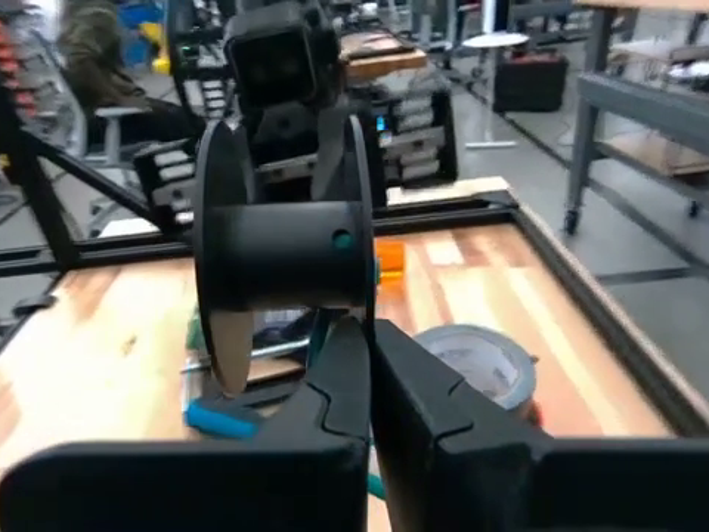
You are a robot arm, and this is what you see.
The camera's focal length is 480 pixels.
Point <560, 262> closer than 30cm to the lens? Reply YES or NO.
NO
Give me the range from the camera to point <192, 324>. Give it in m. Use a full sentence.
Point <192, 324> lies at roughly 0.571m from the camera.
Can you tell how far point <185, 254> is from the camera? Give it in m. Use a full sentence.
In this image, the depth of point <185, 254> is roughly 0.775m.
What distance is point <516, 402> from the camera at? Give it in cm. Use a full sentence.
The distance between the lens and point <516, 402> is 37.5cm.
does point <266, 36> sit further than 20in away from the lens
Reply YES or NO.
NO
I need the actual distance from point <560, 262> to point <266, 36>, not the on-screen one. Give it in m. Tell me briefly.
Straight-line distance, point <560, 262> to point <266, 36>: 0.528m.
